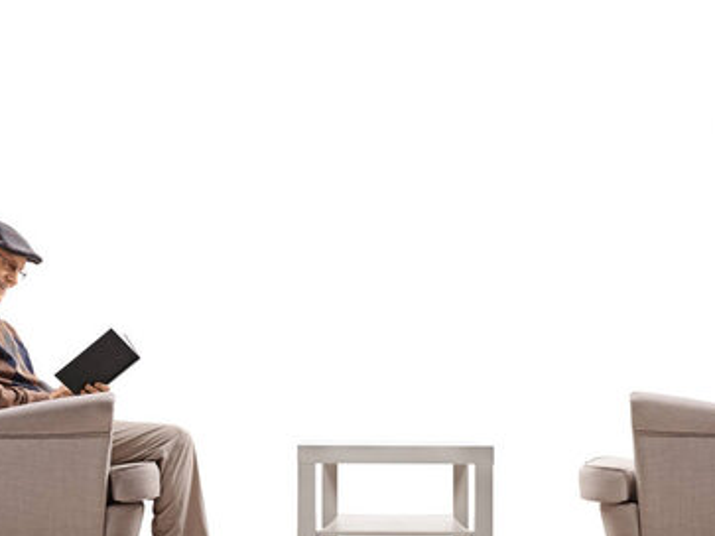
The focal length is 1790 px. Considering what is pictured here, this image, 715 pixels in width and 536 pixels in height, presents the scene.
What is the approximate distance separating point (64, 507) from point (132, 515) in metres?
0.22

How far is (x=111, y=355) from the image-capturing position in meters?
5.98

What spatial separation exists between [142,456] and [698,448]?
1.83 meters

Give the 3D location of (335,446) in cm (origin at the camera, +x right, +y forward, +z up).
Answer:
(-7, 588, -58)

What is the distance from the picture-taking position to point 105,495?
19.0 ft

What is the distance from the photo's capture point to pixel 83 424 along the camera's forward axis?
5784 millimetres

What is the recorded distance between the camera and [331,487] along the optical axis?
660cm

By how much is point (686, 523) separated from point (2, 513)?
2.20 m

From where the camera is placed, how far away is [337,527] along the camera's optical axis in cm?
595

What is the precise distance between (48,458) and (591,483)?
1.78m

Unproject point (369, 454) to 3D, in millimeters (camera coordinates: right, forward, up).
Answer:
(39, 5848, -606)

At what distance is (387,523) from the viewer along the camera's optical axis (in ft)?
19.8

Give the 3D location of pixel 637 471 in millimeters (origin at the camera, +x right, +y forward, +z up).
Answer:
(907, 5818, -661)

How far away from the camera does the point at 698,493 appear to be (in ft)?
19.0

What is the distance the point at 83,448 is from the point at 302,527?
2.47ft

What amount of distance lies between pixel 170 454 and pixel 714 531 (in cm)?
181

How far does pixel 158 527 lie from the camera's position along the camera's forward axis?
6.01 meters

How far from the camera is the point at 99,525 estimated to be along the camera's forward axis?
5.80 metres
